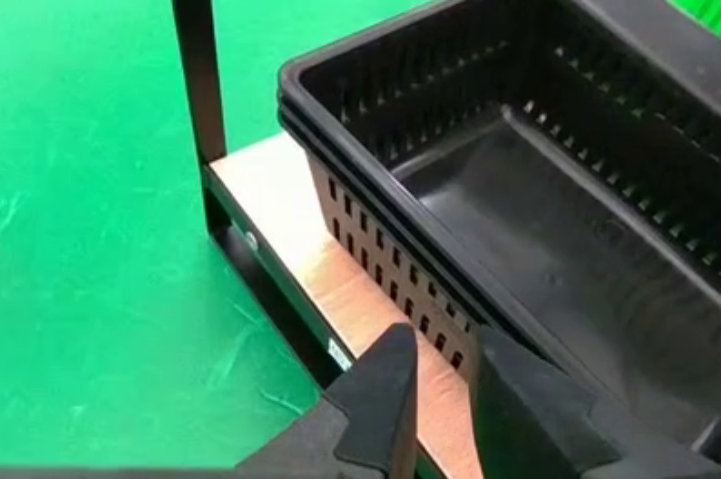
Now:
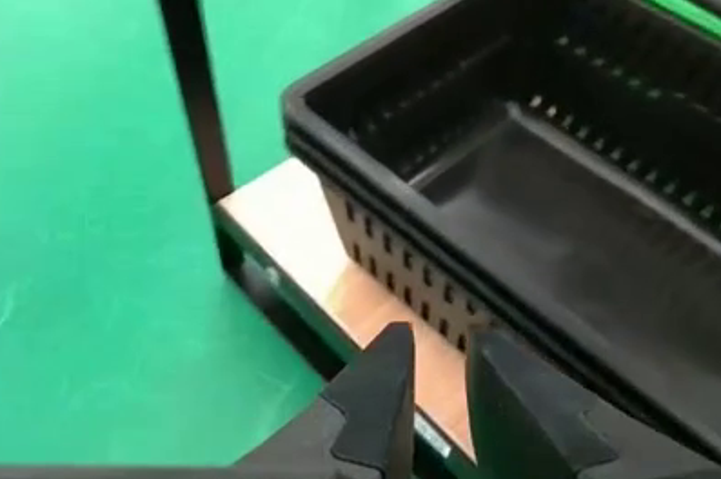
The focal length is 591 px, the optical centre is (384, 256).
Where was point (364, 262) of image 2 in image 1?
[342, 237]
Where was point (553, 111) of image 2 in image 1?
[543, 118]
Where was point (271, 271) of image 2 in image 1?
[251, 235]
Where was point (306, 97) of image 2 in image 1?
[302, 74]
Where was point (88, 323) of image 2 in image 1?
[69, 261]
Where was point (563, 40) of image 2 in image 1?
[559, 51]
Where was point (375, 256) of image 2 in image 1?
[352, 233]
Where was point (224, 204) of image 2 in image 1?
[214, 167]
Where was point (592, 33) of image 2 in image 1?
[586, 48]
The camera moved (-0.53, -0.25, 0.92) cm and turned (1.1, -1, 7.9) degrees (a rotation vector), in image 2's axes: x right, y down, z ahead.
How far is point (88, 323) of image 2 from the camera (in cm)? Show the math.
Match in image 1: (69, 261)
Lens distortion: small
Corrected for the turn = (69, 261) rotated by (-1.1, 1, -7.9) degrees = (86, 314)
Parallax in y = 314 − 323 = -9 px, too small to triangulate
Depth by eye ≈ 21.4 cm
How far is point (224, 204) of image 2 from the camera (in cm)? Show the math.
Match in image 1: (214, 167)
Lens distortion: small
Corrected for the turn = (214, 167) rotated by (-1.1, 1, -7.9) degrees = (216, 202)
Parallax in x = 216 − 224 = -8 px, too small to triangulate
Depth by eye ≈ 17.9 cm
